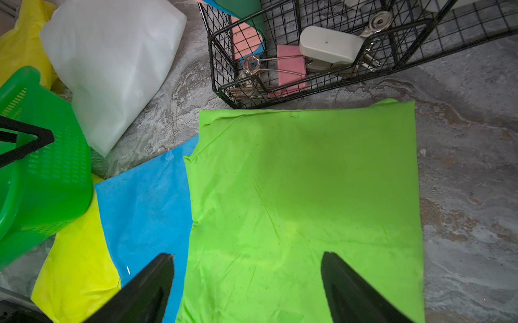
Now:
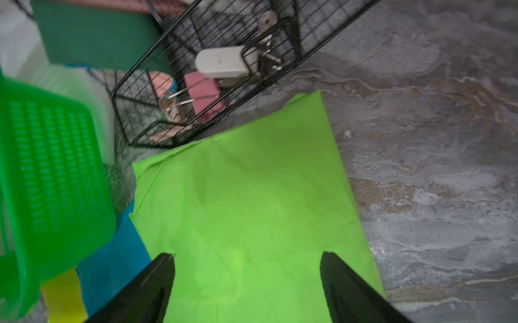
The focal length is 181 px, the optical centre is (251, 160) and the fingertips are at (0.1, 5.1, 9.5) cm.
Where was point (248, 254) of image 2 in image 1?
[303, 229]
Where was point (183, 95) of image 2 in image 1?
[267, 63]
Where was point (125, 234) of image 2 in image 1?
[165, 177]
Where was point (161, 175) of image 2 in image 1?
[231, 129]
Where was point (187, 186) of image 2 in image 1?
[255, 148]
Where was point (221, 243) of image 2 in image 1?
[277, 211]
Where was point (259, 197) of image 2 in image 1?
[327, 181]
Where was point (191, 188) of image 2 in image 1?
[258, 151]
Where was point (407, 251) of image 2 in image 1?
[450, 278]
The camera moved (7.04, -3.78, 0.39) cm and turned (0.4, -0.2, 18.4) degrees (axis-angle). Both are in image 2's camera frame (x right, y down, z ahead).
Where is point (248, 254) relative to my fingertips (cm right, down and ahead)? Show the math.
Match in image 1: (303, 229)
Lens distortion: small
Corrected for the turn = (303, 229) rotated by (-0.4, 0.2, -18.4) degrees = (323, 210)
Shift in x = 323 - 248 = 75 px
Pixels from centre = 323 - 251 = 72 px
Depth = (focal length × move right - pixels from centre × move ahead) / shift = (181 × 7.04 - 72 × 0.39) / 75 = (1274.24 - 28.08) / 75 = 1246.16 / 75 = 16.6 cm
Right of the camera ≈ -0.2 cm
Down from the camera ≈ 8.0 cm
From the fingertips = (right, down, depth) - fingertips = (-0.2, 8.0, 16.6) - (0.1, 5.1, 9.5) = (-0.3, 2.9, 7.1) cm
Would the fingertips close on that exact spot? no
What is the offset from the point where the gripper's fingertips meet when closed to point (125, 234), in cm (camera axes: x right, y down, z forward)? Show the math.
Match in image 1: (165, 177)
Lens distortion: small
Corrected for the turn = (165, 177) rotated by (-0.4, 0.2, -18.4) degrees = (176, 204)
Shift in x = 176 - 125 = 51 px
Pixels from centre = 176 - 251 = -75 px
Depth = (focal length × move right - pixels from centre × move ahead) / shift = (181 × 7.04 - (-75) × 0.39) / 51 = (1274.24 - (-29.25)) / 51 = 1303.49 / 51 = 25.6 cm
Right of the camera ≈ -17.7 cm
Down from the camera ≈ 9.8 cm
From the fingertips = (right, down, depth) - fingertips = (-17.7, 9.8, 25.6) - (0.1, 5.1, 9.5) = (-17.8, 4.7, 16.1) cm
Would the fingertips close on that exact spot? no
